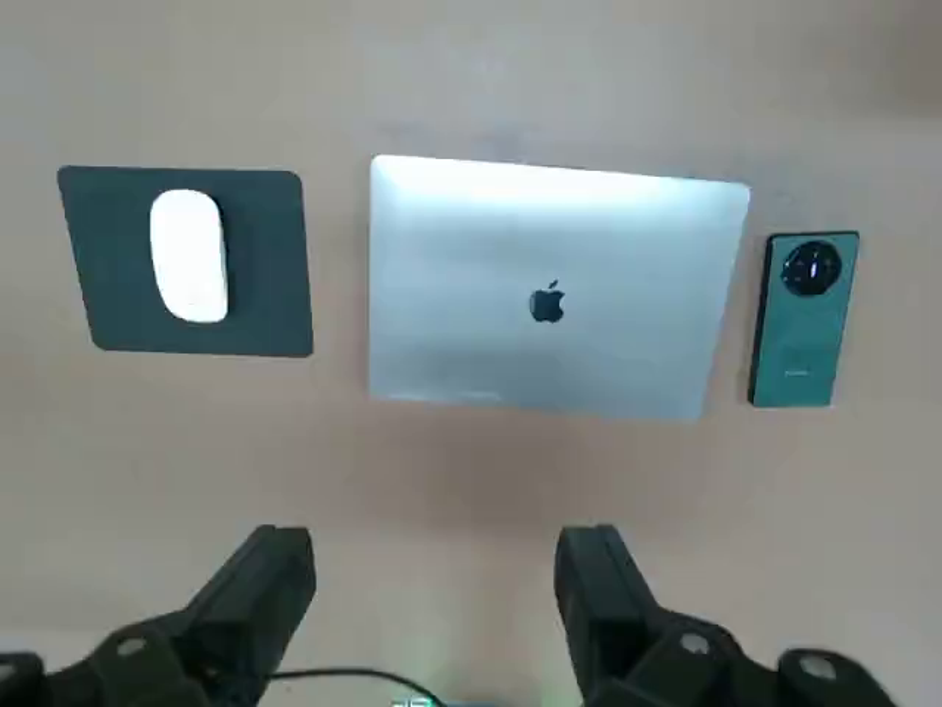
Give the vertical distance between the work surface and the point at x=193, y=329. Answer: It's 0.0 cm up.
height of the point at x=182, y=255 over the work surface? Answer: Its height is 1.5 cm.
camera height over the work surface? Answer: The camera is at 49.0 cm.
